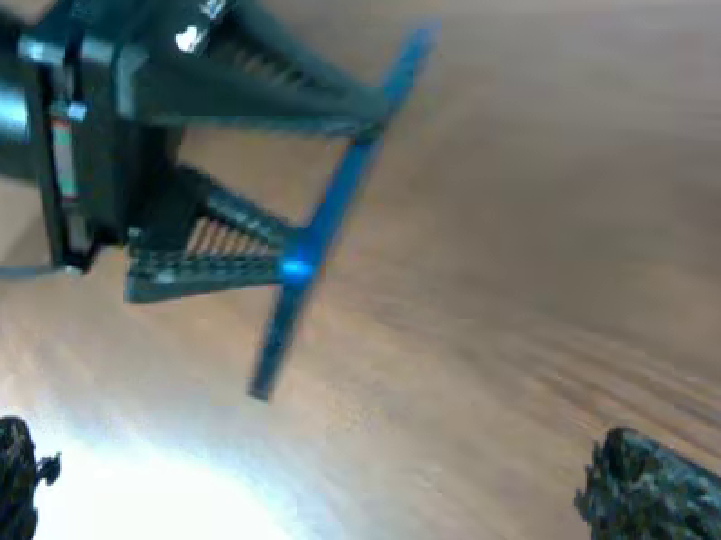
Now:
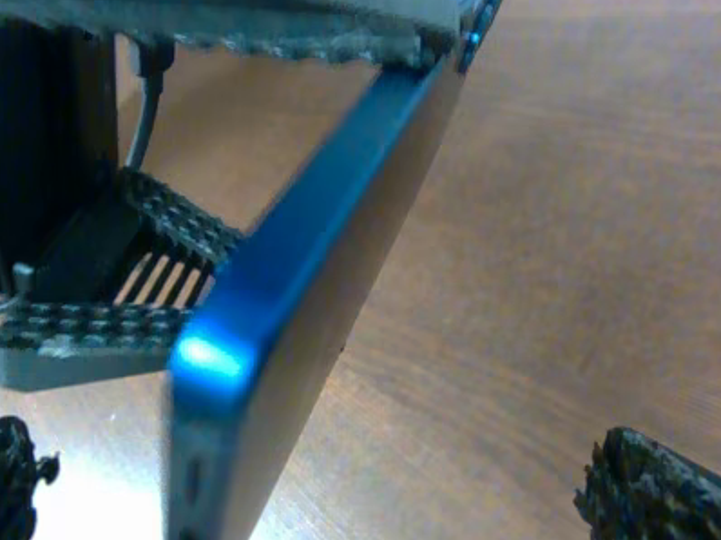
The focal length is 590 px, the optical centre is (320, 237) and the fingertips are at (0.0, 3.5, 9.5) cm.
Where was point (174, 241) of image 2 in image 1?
[220, 211]
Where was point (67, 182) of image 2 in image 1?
[154, 179]
